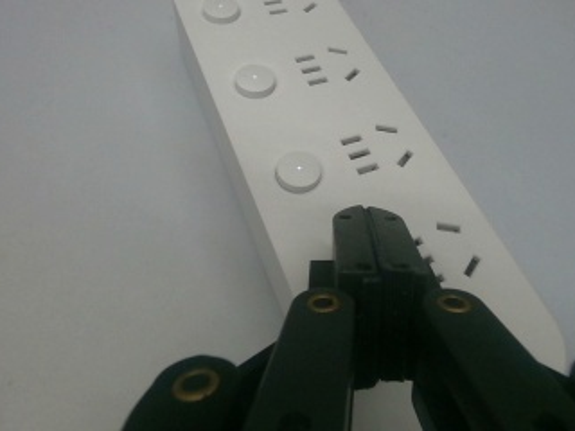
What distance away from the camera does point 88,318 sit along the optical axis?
0.136m

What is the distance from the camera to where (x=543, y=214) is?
16.4 centimetres

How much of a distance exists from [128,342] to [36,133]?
99 mm

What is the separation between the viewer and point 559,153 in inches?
7.12

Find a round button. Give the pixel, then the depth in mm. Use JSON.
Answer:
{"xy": [299, 169], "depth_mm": 132}

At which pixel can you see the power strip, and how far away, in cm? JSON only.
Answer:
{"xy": [327, 115], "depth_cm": 14.5}

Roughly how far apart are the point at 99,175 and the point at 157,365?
0.080 m

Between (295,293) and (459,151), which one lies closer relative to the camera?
(295,293)

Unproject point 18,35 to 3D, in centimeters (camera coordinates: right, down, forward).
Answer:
(-12.8, -8.7, 19.8)

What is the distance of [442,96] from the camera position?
196mm

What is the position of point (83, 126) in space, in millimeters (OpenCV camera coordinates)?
(-86, -38, 174)

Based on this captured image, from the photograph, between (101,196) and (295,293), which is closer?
(295,293)

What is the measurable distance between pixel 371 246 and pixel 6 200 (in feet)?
0.472

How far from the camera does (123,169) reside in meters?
0.165

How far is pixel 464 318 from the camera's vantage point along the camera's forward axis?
0.063 metres

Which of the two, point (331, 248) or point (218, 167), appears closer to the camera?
point (331, 248)

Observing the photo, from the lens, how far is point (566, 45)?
22.1 cm

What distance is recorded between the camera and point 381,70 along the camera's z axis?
157 mm

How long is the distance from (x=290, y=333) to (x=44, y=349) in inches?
4.18
